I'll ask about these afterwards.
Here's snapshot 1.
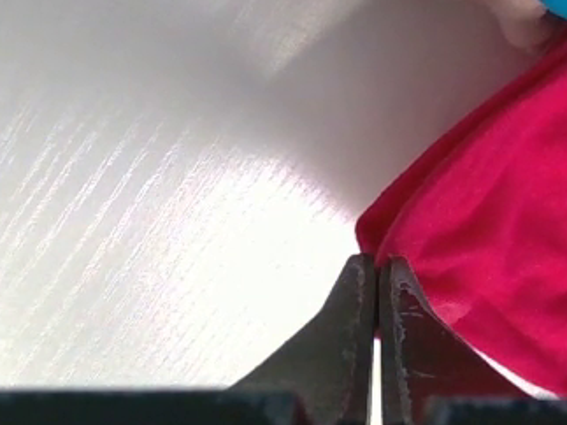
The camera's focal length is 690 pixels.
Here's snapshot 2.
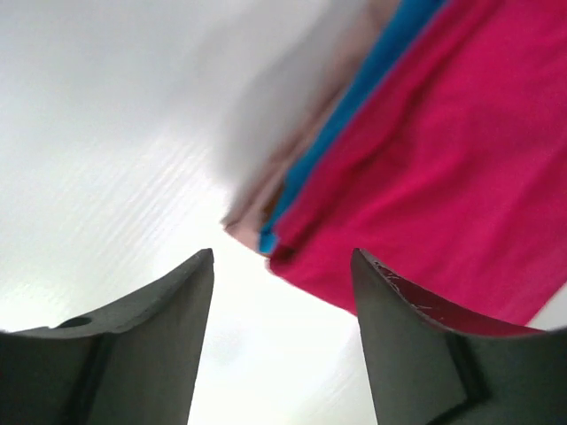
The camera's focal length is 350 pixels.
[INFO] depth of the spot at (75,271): 0.215m.
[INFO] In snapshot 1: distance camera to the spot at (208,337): 0.192m.
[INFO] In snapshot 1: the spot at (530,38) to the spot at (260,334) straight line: 0.107m.
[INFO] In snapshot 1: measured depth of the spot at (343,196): 0.179m.
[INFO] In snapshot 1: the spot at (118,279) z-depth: 0.178m.
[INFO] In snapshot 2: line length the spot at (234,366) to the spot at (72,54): 0.242m.
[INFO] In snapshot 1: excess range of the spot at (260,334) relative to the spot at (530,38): 0.043m.
